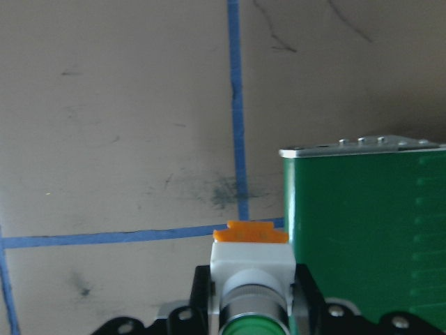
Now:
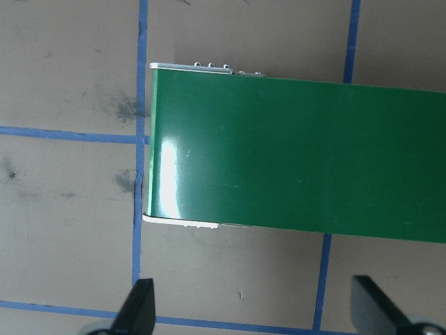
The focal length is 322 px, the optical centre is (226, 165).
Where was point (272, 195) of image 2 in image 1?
out of view
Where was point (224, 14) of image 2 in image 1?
[339, 59]
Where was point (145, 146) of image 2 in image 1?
hidden
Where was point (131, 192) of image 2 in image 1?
hidden
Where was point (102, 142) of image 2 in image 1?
[198, 236]
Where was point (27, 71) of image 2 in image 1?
[89, 162]
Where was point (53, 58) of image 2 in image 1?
[122, 142]
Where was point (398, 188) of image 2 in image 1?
out of view
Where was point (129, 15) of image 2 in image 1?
[217, 75]
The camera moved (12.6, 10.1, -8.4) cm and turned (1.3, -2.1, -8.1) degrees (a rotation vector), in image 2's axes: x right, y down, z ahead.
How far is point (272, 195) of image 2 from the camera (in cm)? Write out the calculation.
Same point in image 1: out of view, so can't triangulate
Depth by eye ~ 32.6 cm
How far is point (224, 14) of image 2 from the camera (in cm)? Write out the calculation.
Same point in image 1: (339, 59)
Lens distortion: small
Corrected for the turn = (339, 59) rotated by (-1.3, 2.1, 8.1) degrees = (365, 83)
Disparity in x = 365 - 224 = 141 px
Pixels from centre = 365 - 226 = 139 px
Depth = (focal length * move right - pixels from centre * move ahead) / disparity = (322 * 12.6 - 139 * (-8.4)) / 141 = (4057.2 - (-1167.6)) / 141 = 5224.8 / 141 = 37.1 cm
